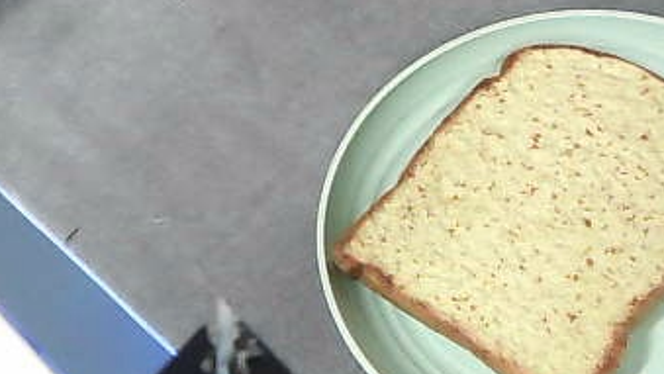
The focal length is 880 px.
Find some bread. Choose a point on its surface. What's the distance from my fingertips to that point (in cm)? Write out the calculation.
Where the fingertips would meet: at (224, 347), depth ≈ 13.4 cm
Bread: at (555, 204), depth ≈ 35.4 cm
Forward = object depth - fingertip depth = 35.4 - 13.4 = 22.0 cm
Right of the fingertips ≈ 13.2 cm
Down from the fingertips ≈ -1.5 cm
Straight-line distance = sqrt(forward^2 + right^2 + down^2) = sqrt(22.0^2 + 13.2^2 + (-1.5)^2) = 25.7 cm
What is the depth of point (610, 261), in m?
0.34
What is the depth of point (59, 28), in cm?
53.3
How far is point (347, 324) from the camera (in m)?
0.36
